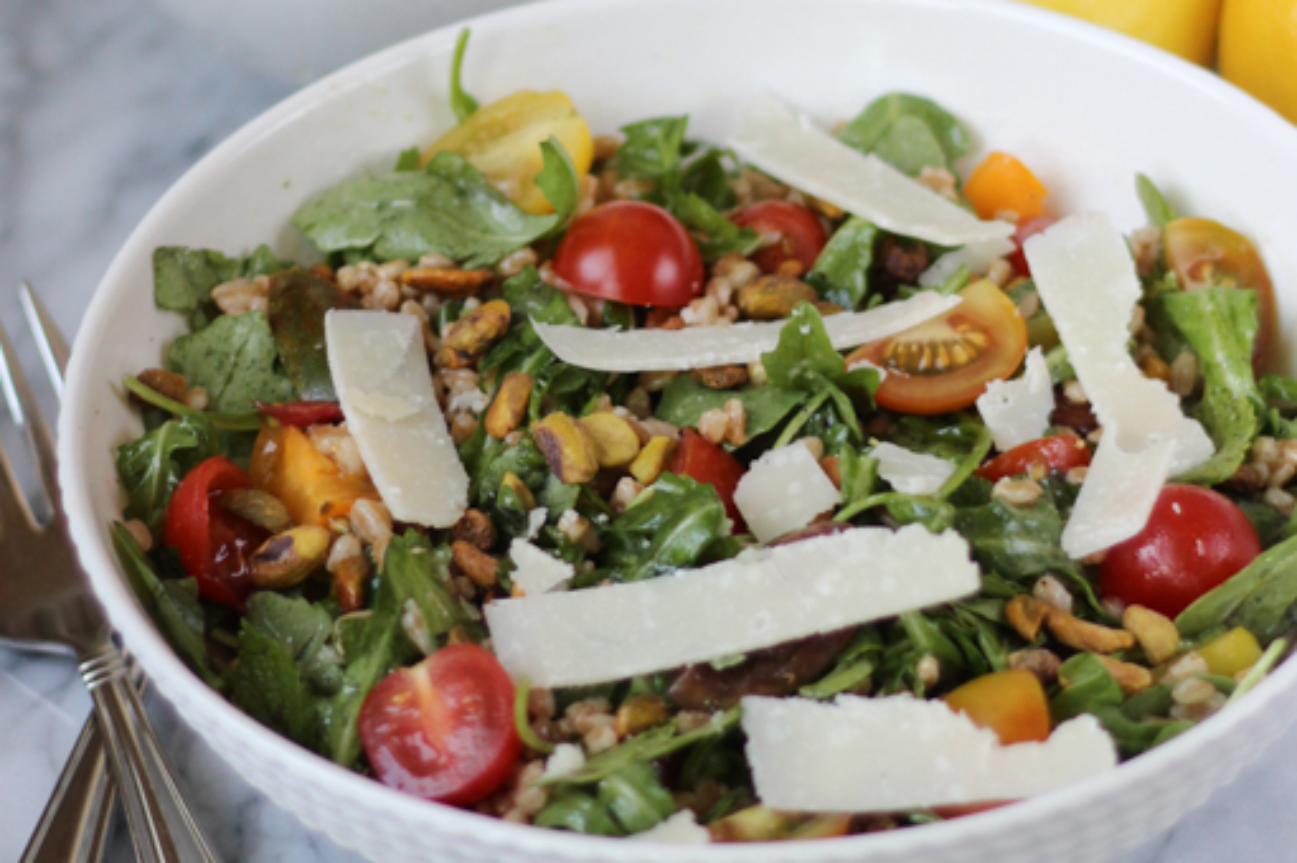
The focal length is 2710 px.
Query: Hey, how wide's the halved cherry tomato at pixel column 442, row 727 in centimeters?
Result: 2.8 centimeters
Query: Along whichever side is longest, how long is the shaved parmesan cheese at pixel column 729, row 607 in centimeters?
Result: 8.7 centimeters
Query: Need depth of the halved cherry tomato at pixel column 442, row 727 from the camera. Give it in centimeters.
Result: 47.3 centimeters
